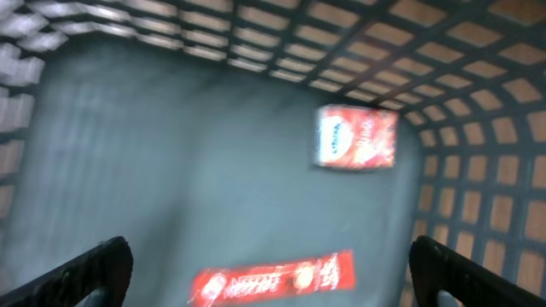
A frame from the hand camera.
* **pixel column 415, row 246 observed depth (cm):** 9.3
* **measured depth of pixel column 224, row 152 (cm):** 25.7
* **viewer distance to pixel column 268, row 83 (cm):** 26.0
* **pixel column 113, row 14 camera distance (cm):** 19.8
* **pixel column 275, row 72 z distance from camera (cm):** 23.9
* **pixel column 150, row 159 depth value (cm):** 24.5
